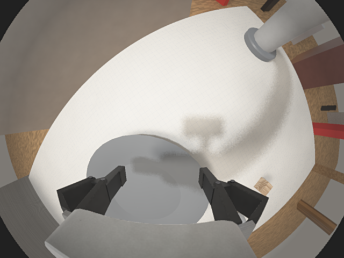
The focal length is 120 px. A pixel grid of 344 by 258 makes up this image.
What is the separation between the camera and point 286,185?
210mm

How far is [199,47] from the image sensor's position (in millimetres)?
185

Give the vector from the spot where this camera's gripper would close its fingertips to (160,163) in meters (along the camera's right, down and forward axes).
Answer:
(-0.007, 0.002, 0.057)

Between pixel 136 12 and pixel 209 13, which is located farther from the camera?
pixel 136 12

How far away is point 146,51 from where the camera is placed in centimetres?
18.6

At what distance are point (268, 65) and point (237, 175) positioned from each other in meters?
0.259

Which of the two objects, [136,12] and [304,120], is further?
[136,12]

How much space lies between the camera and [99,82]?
0.190m

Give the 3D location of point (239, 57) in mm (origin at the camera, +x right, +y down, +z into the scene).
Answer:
(136, -144, 185)

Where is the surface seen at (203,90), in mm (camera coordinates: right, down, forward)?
(53, -65, 192)

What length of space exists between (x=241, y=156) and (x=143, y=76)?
233 mm

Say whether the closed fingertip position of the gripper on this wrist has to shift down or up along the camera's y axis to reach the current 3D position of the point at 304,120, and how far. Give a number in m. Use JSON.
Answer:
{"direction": "up", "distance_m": 0.081}

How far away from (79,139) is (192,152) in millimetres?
232

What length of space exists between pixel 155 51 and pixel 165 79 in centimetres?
6.0

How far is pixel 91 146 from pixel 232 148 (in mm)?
274

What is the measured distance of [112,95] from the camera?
193 millimetres

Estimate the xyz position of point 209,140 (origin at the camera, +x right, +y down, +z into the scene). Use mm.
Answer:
(64, 20, 199)

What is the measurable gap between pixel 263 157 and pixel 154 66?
287 millimetres

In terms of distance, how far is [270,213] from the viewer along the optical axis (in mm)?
219

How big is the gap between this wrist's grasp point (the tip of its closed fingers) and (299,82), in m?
0.431

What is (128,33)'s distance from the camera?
37.2 centimetres

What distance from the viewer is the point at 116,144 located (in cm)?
18.1

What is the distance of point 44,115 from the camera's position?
37.7 centimetres

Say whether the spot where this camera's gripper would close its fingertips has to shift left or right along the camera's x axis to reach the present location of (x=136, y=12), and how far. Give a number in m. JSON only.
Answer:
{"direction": "left", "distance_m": 0.122}
